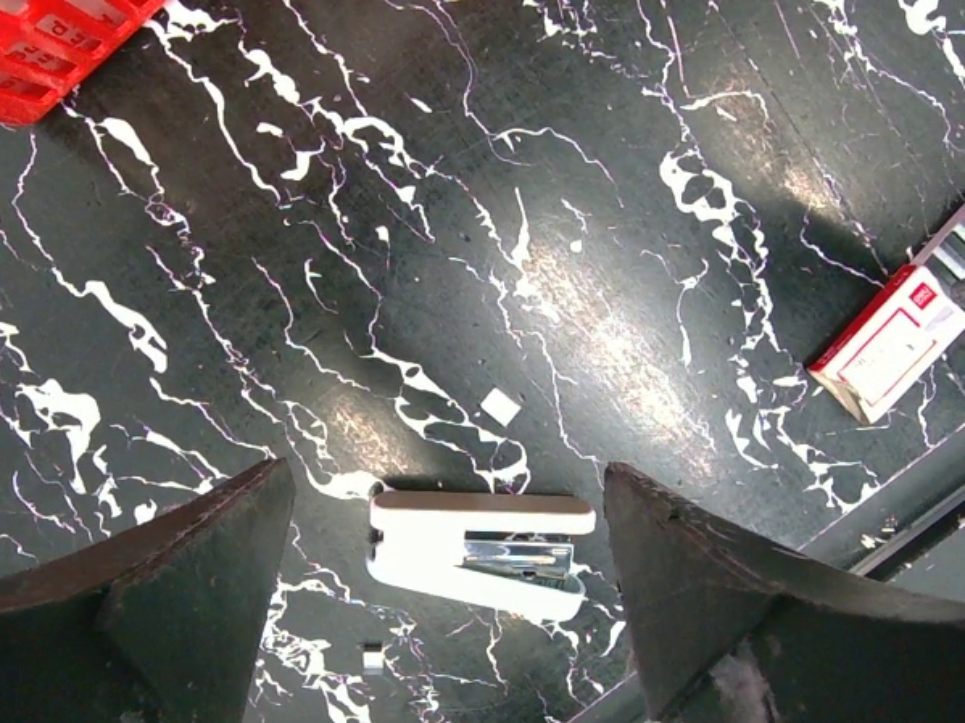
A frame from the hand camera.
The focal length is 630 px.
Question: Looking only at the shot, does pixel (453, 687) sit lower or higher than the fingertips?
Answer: lower

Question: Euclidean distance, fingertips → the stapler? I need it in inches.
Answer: 6.1

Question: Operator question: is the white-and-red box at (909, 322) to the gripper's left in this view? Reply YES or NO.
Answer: NO

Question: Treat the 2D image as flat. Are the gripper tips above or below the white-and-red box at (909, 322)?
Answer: below

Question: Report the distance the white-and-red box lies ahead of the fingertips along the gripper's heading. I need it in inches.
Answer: 5.4

